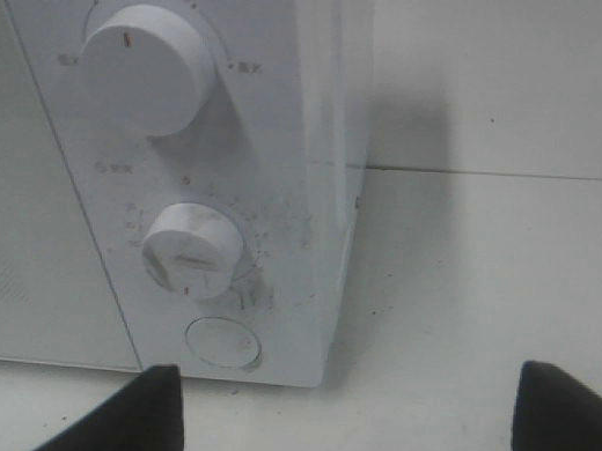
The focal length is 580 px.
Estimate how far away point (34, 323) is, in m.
0.285
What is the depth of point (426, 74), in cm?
66.5
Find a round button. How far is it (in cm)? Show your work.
Pixel: (147, 68)
Endpoints: (107, 112), (192, 27)
Span in pixels = √((192 - 107)² + (112 - 27)²) = 120 px
True span ≈ 3.8 cm
Distance = focal length · true span / span in pixels = 580 · 3.8 / 120 = 18.4 cm
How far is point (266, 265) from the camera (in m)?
0.240
